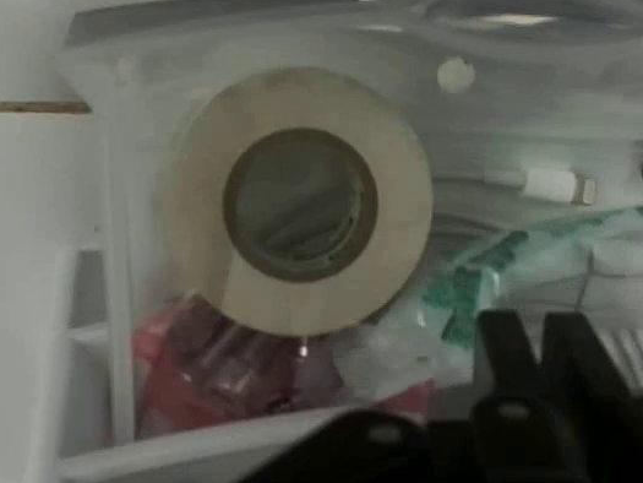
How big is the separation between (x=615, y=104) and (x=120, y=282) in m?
0.12

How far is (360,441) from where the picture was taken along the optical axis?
114 mm

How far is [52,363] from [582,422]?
0.12 m

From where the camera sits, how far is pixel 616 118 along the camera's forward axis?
20.6 centimetres

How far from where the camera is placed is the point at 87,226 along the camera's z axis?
267mm

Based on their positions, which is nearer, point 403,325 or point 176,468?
point 176,468

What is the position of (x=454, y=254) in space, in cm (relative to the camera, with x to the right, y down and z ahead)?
(3.0, 0.3, 19.8)

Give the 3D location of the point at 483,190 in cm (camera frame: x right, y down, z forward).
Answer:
(3.8, -1.2, 21.2)

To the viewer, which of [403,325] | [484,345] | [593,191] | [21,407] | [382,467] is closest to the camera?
[382,467]

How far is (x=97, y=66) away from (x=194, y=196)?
3.2 centimetres

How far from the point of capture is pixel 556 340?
158 mm

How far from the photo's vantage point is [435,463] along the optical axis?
0.391ft

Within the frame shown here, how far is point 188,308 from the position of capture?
20.1 centimetres

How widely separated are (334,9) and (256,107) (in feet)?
0.08

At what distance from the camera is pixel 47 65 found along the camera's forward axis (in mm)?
543

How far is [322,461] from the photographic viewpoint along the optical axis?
11.1 centimetres

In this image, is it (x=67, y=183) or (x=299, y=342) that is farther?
(x=67, y=183)
